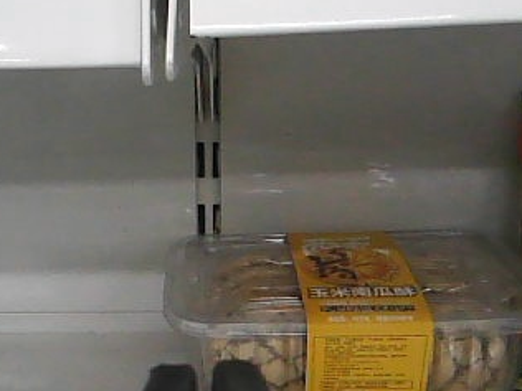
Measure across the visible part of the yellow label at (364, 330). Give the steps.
Real size: about 7.2 cm
Endpoints: (308, 335), (433, 326)
Size in pixels = sqrt((433 - 308)^2 + (335 - 326)^2) = 125 px
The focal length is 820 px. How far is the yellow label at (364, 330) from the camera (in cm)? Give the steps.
Depth = focal length * real size / size in pixels = 820 * 7.2 / 125 = 47.2 cm
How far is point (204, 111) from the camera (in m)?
0.604
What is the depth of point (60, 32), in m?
0.240
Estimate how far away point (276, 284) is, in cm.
52.2
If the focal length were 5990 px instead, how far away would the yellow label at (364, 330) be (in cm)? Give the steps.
Depth = focal length * real size / size in pixels = 5990 * 7.2 / 125 = 345.0 cm
